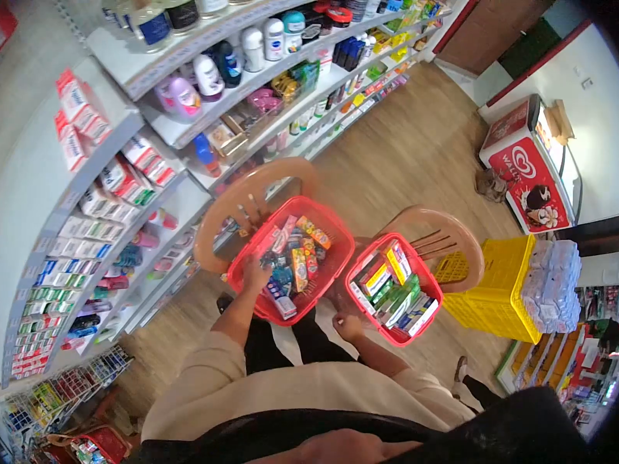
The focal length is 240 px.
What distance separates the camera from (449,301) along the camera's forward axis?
1.339m

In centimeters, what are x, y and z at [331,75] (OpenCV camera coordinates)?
(8.9, -56.0, 72.1)

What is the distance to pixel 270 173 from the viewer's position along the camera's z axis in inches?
24.19

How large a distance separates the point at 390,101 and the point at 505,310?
160.5 cm

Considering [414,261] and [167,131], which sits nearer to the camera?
[167,131]

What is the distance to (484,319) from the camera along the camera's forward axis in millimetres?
1064

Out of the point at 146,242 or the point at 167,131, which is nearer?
the point at 167,131

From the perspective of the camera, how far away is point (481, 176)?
61.47 inches

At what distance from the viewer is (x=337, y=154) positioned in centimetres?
147.6

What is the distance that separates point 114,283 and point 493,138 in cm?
269.3

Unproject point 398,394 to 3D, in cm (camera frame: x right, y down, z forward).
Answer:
(12.5, 21.7, 25.0)

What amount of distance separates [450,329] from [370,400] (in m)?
1.552

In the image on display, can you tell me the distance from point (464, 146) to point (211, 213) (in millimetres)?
2106

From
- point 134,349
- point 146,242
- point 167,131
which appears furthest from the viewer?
point 134,349

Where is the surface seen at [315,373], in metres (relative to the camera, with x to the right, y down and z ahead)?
(0.012, 0.202, 0.298)

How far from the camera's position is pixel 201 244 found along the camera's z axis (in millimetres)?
568

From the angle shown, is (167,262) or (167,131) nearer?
(167,131)

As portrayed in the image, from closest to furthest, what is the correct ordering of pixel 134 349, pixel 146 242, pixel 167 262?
1. pixel 146 242
2. pixel 167 262
3. pixel 134 349

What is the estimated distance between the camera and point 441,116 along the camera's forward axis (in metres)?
1.651

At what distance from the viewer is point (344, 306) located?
0.957 metres

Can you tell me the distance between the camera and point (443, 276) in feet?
4.548

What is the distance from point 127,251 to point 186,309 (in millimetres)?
835

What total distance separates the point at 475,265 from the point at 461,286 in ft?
0.516
